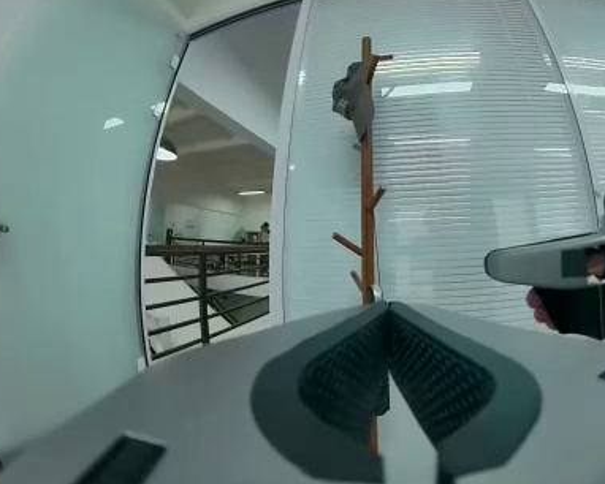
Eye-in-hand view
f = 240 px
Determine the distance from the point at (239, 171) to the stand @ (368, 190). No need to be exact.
302 centimetres

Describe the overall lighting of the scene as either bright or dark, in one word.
Bright

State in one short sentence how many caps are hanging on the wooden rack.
There is one cap hanging on the rack.

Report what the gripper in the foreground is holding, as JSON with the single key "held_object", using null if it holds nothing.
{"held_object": null}

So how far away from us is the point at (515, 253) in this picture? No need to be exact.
12 centimetres

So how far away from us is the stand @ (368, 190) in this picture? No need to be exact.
56 centimetres

